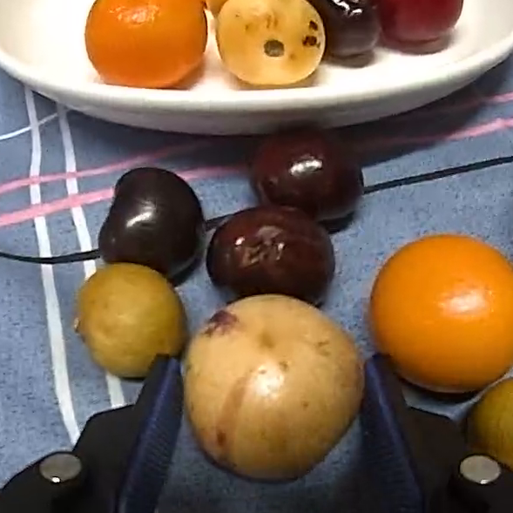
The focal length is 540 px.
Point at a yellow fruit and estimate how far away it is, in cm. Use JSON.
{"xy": [273, 386], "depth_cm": 10.1}
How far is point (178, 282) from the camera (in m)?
0.15
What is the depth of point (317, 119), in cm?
15.5
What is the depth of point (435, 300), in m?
0.11
